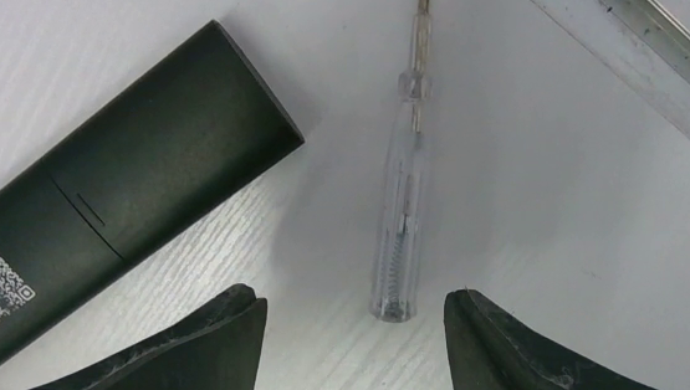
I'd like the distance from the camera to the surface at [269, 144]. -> 150 mm from the camera.
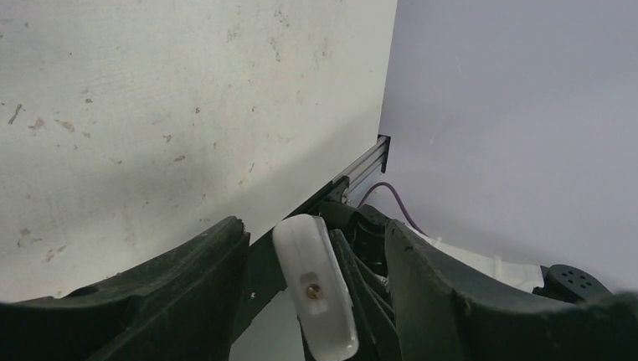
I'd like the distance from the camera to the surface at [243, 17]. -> 336 mm from the camera.
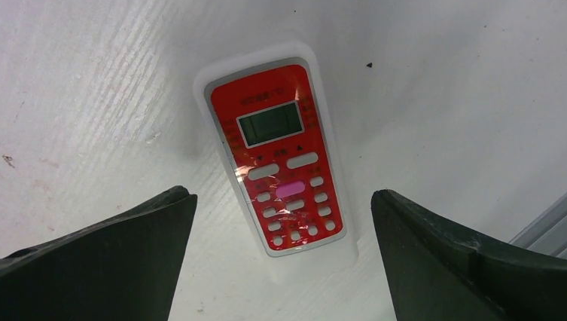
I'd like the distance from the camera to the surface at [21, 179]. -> 161 mm from the camera.
